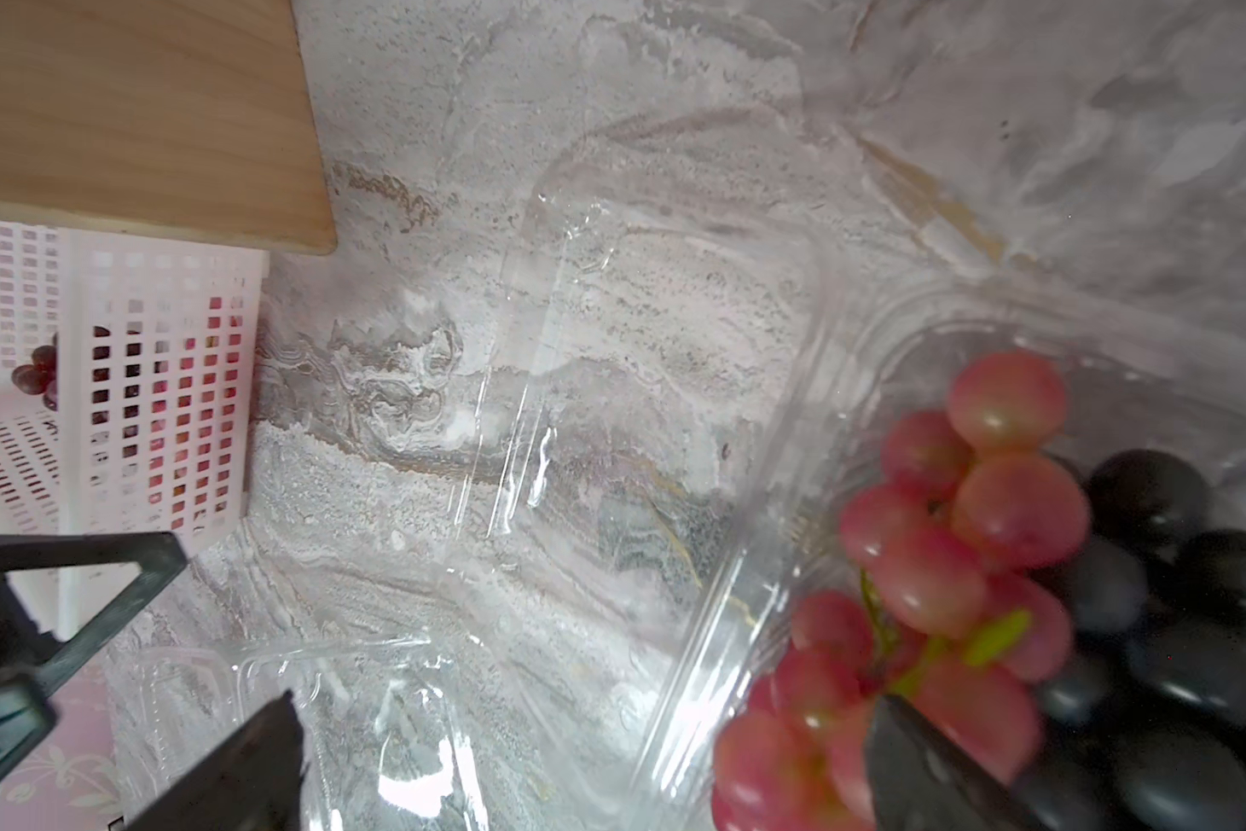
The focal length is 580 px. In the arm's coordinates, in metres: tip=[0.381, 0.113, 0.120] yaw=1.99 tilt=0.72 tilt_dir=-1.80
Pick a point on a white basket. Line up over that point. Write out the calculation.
White basket: at (132, 461)
Going straight down, the gripper lands at: (774, 557)
Offset right in the image ~ -0.309 m
Offset up in the image ~ 0.011 m
Image right, in the arm's axes = (cos(yaw), sin(yaw)) = (cos(1.99), sin(1.99)) = (-0.407, 0.913)
Image up, in the arm's axes = (-sin(yaw), cos(yaw)) = (-0.913, -0.407)
Move = offset right * image right + offset up * image up = -0.309 * (-0.407, 0.913) + 0.011 * (-0.913, -0.407) = (0.116, -0.287) m
Goal = tip + move = (0.381, 0.113) + (0.116, -0.287) = (0.497, -0.174) m
Length of the move = sqrt(0.116**2 + (-0.287)**2) = 0.310 m
Lined up before moving (within 0.02 m)? 0.310 >= 0.02, so no
